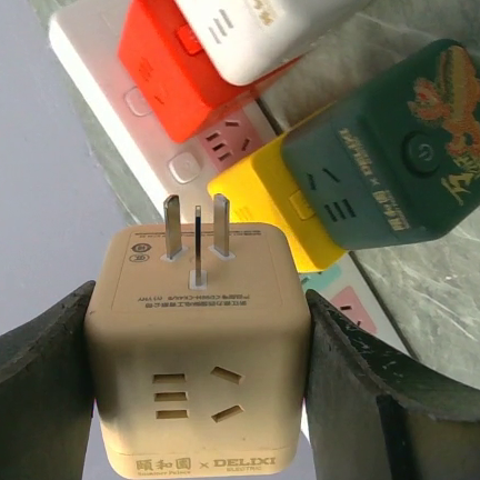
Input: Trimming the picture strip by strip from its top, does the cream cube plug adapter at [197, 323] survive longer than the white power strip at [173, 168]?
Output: yes
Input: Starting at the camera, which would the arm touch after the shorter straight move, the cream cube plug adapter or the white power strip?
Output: the cream cube plug adapter
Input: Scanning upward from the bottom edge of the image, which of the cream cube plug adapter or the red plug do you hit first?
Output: the cream cube plug adapter
